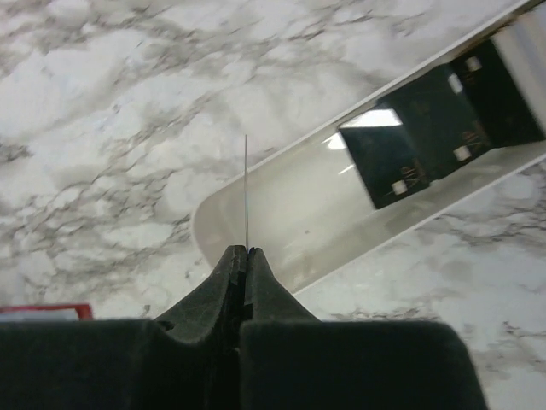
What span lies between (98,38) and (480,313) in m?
0.45

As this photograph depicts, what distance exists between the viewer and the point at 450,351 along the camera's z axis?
0.03m

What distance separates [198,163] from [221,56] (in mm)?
101

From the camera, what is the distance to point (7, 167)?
1.217 feet

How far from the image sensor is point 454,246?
348 millimetres

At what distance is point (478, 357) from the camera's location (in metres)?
0.36

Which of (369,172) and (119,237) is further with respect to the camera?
(119,237)

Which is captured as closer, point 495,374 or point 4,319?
point 495,374

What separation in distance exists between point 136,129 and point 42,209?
13.4 centimetres

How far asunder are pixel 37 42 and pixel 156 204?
0.19 metres

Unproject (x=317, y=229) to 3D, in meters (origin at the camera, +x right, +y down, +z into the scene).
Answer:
(0.042, 0.023, 0.355)

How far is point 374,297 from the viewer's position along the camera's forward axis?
0.36m

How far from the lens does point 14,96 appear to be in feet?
1.18

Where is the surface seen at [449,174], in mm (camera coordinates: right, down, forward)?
(157, -27, 335)

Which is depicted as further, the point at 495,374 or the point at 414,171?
the point at 495,374

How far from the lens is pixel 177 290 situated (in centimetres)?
37.6

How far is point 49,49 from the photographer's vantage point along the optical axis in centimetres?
35.0
